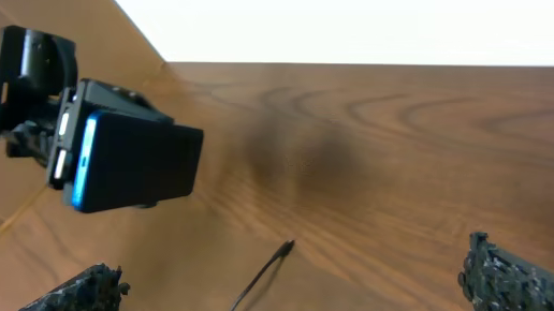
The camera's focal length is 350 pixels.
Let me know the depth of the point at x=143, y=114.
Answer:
305 millimeters
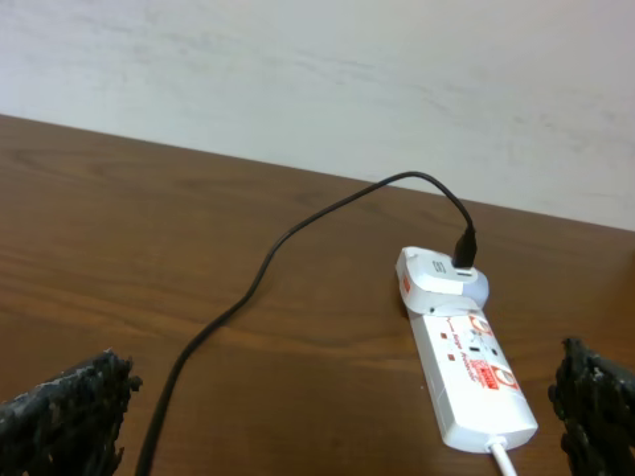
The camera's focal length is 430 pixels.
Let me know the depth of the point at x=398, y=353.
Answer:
334 millimeters
